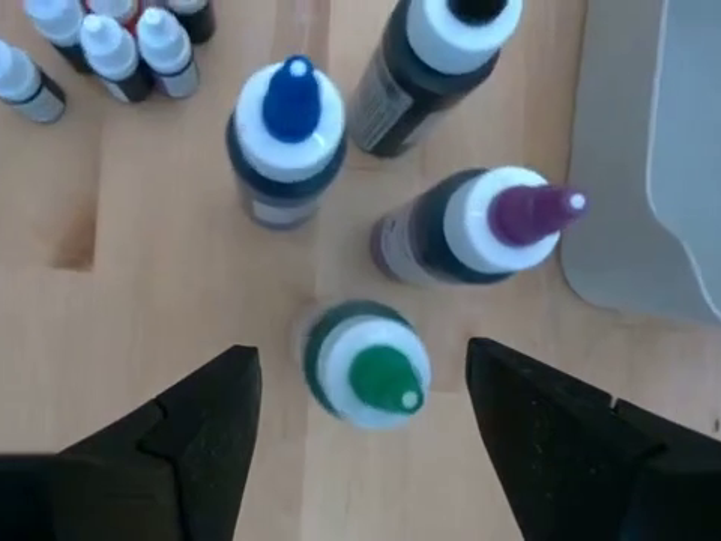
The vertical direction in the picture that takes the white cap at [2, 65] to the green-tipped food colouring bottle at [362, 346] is down.
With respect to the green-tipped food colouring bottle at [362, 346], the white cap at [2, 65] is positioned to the left in the frame.
